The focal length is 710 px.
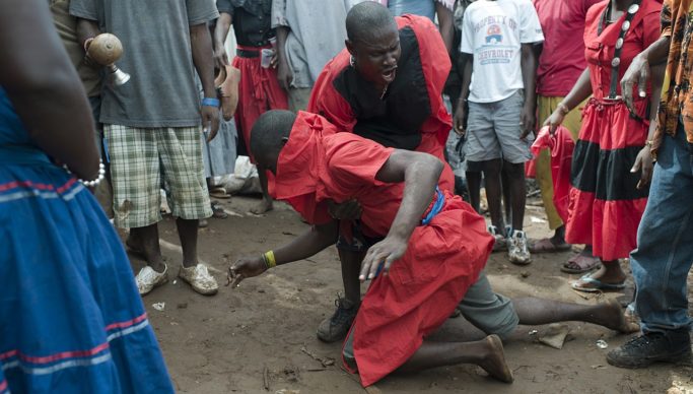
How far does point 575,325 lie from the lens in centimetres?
372

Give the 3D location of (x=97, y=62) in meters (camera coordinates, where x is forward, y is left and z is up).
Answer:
(3.58, 1.25, 0.68)

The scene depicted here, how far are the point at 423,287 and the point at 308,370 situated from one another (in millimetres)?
733

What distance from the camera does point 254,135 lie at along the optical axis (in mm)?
3080

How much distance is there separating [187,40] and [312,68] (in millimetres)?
1591

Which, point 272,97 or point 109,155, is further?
point 272,97

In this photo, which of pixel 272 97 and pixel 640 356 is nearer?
pixel 640 356

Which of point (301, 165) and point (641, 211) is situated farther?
point (641, 211)

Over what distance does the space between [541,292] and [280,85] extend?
256cm

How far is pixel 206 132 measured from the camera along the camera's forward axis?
4215 mm

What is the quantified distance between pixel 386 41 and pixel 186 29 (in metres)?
1.31

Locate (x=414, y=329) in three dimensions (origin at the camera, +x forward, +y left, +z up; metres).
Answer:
(3.03, -0.29, -0.57)

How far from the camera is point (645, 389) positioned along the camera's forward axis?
3.09 meters

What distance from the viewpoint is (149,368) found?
1.72 meters

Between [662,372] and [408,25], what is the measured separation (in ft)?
6.58

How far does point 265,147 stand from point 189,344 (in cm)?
117

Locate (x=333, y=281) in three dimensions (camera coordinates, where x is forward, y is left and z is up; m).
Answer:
(4.39, 0.08, -0.52)

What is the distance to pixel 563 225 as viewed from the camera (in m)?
5.02

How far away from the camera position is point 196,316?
386 centimetres

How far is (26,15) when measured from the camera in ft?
4.48

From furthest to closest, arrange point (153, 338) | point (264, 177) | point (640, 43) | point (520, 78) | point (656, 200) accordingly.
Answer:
point (264, 177) → point (520, 78) → point (640, 43) → point (656, 200) → point (153, 338)

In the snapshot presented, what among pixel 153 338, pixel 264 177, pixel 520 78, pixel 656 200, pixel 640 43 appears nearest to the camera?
pixel 153 338

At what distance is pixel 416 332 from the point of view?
3035mm
